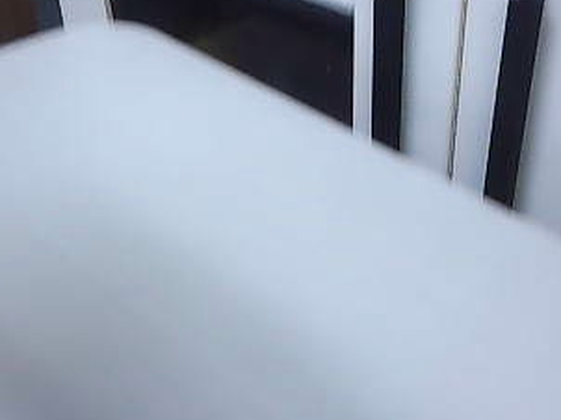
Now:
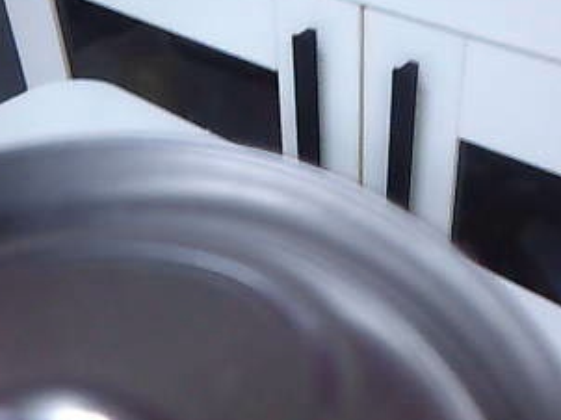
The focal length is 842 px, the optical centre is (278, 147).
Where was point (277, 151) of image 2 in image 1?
[346, 124]
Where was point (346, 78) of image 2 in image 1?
[442, 18]
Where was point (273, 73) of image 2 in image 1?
[348, 19]
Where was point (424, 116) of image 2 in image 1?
[546, 66]
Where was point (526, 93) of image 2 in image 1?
out of view
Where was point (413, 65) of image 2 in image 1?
out of view
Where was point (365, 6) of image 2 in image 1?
out of view
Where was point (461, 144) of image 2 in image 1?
out of view
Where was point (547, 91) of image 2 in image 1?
out of view
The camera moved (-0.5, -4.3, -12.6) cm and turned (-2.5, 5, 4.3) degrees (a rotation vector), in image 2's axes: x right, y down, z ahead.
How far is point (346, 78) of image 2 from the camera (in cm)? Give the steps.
Match in image 1: (442, 18)
Lens distortion: small
Without the rotation = (442, 18) rotated by (2.5, -5, -4.3) degrees = (356, -27)
Parallax in y = -27 - 78 = -105 px
Pixels from centre = -27 - 147 = -174 px
Depth = (focal length × move down - pixels from centre × move ahead) / parallax = (842 × (-4.3) - (-174) × (-12.6)) / (-105) = (-3620.6 - 2192.4) / (-105) = -5813 / (-105) = 55.4 cm
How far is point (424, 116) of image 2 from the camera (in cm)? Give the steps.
Match in image 1: (546, 66)
Lens distortion: small
Without the rotation = (546, 66) rotated by (2.5, -5, -4.3) degrees = (460, 14)
Parallax in y = 14 - 116 = -102 px
Pixels from centre = 14 - 147 = -133 px
Depth = (focal length × move down - pixels from centre × move ahead) / parallax = (842 × (-4.3) - (-133) × (-12.6)) / (-102) = (-3620.6 - 1675.8) / (-102) = -5296.4 / (-102) = 51.9 cm
